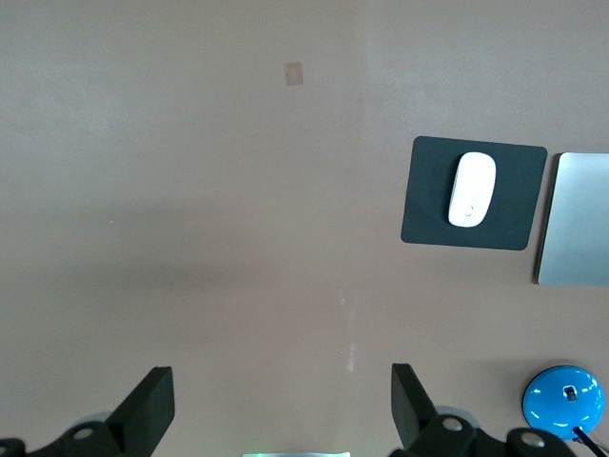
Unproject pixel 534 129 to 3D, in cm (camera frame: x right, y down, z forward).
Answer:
(33.6, -15.4, 54.2)

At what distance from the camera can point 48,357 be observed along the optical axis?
0.598 m

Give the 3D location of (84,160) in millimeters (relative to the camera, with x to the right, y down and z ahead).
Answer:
(-324, -105, 531)

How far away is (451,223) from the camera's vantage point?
1.831ft

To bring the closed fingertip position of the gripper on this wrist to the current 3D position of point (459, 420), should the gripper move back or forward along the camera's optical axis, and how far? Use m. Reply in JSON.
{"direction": "back", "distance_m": 0.060}

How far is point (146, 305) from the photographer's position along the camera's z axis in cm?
58.4

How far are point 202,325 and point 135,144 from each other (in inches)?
11.61

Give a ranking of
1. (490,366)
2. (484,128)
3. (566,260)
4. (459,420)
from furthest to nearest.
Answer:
(490,366), (566,260), (484,128), (459,420)

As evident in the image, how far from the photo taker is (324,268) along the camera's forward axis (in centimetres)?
58.0

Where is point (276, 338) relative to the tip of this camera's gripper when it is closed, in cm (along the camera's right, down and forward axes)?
(-4.1, 11.1, 44.0)

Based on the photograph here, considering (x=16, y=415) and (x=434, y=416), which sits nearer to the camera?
(x=434, y=416)

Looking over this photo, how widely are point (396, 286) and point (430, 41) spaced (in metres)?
0.363

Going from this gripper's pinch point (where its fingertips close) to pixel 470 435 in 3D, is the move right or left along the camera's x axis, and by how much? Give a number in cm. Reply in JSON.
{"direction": "right", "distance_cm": 5.5}

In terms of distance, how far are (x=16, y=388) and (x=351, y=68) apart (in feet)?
2.425

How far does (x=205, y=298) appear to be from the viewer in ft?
1.919

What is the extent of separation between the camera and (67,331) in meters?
0.589

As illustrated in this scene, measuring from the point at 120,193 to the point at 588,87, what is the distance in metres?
0.702

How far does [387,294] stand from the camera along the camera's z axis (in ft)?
1.949

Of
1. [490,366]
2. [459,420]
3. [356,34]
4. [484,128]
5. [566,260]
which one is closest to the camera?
[459,420]

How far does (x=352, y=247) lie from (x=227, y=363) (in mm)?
283

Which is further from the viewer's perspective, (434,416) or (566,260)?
(566,260)

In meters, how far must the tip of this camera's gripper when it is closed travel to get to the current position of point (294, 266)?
0.414

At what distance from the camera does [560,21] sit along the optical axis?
510 mm

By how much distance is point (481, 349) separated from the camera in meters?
0.622

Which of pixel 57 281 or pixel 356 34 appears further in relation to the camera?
pixel 57 281

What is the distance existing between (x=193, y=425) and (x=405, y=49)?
69.1 cm

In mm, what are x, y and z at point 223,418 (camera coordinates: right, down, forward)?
(-146, 322, 635)
